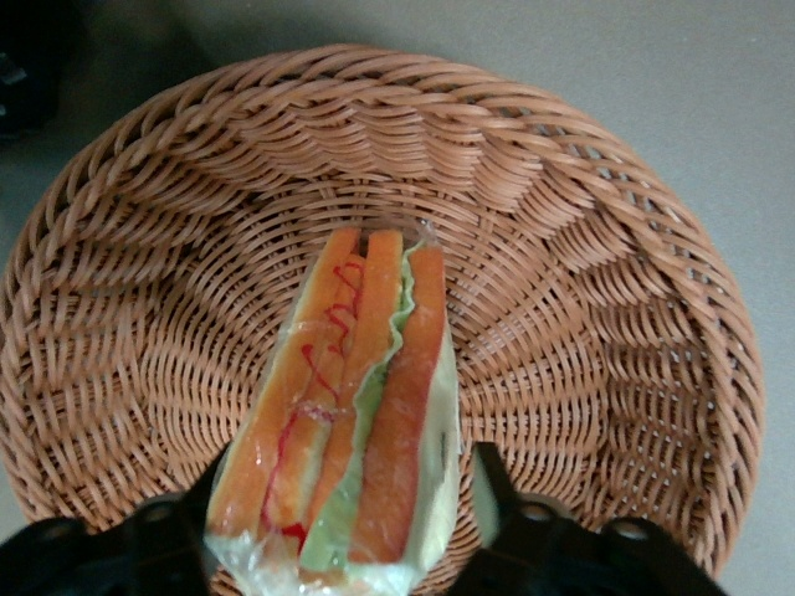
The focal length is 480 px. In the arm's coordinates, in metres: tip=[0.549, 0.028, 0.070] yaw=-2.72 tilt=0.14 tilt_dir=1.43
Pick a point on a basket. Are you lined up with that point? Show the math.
Basket: pixel (605, 347)
Where the gripper would land: (382, 384)
Offset right in the image ≈ 0.097 m
Offset up in the image ≈ 0.020 m
Image right, in the arm's axes = (cos(yaw), sin(yaw)) = (cos(-2.72), sin(-2.72)) = (-0.912, -0.409)
Image up, in the arm's axes = (-sin(yaw), cos(yaw)) = (0.409, -0.912)
Move = offset right × image right + offset up × image up = 0.097 × (-0.912, -0.409) + 0.020 × (0.409, -0.912) = (-0.080, -0.058) m
Target = tip + move = (0.549, 0.028) + (-0.080, -0.058) = (0.469, -0.030) m
Length of the move = √((-0.080)² + (-0.058)²) = 0.099 m
Lined up (within 0.02 m)? 0.099 ≥ 0.02, so no
